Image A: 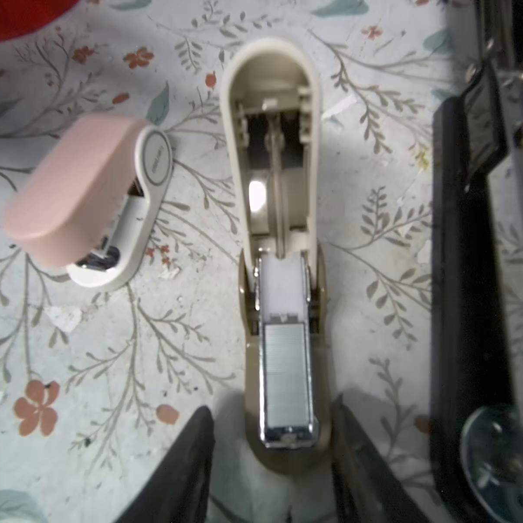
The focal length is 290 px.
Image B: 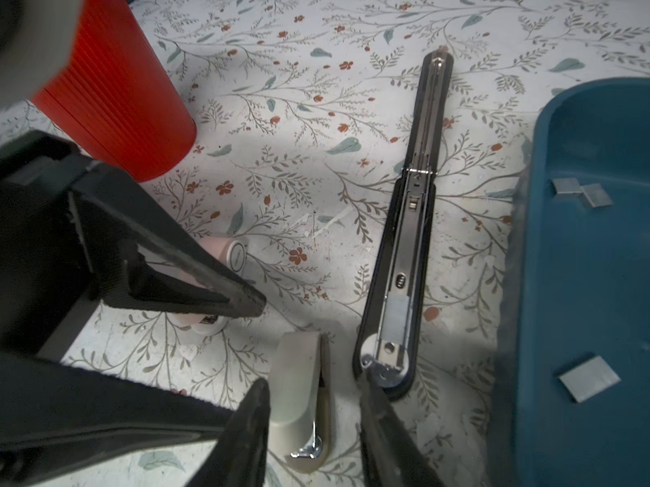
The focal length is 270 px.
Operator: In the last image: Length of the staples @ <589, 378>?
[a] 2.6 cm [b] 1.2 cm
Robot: [a]
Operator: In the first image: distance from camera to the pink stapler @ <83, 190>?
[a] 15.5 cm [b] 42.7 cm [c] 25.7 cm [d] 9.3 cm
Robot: [d]
